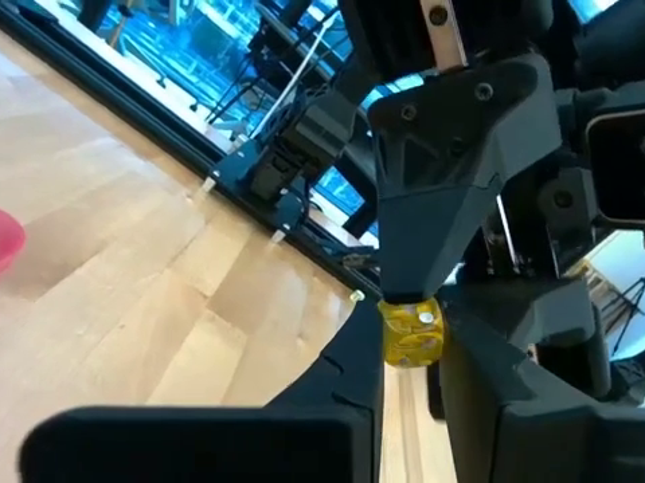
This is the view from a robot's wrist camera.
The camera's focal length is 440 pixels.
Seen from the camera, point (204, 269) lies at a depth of 42.6 centimetres.
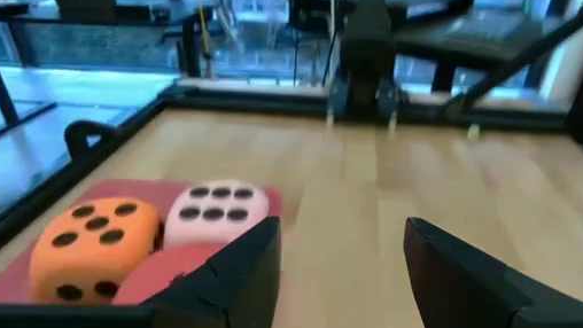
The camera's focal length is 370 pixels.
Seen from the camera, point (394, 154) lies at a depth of 55.2 centimetres.
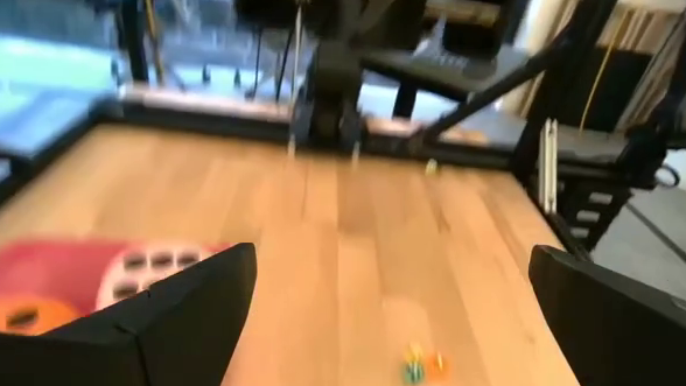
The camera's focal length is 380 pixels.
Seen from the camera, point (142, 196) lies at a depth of 48.1 centimetres.
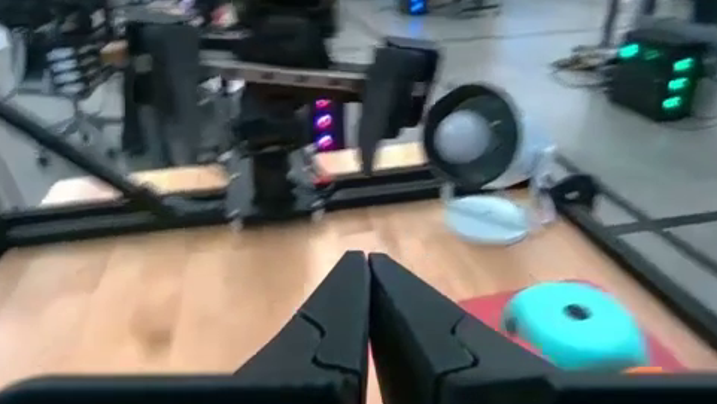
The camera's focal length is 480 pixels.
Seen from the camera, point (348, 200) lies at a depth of 66.5 centimetres.
